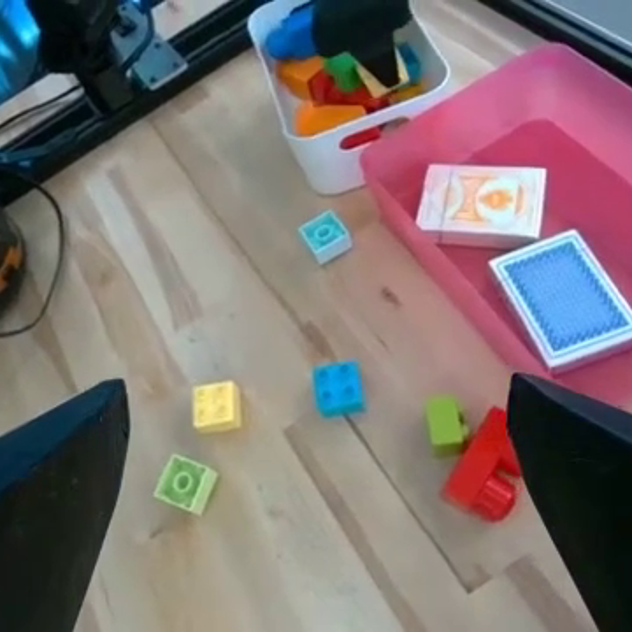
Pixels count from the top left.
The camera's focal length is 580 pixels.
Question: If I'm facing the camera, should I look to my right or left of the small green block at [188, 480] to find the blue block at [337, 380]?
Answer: left

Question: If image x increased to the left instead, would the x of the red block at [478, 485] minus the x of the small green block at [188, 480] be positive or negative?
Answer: negative

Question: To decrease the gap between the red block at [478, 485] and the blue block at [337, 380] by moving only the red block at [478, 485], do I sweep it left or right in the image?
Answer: left

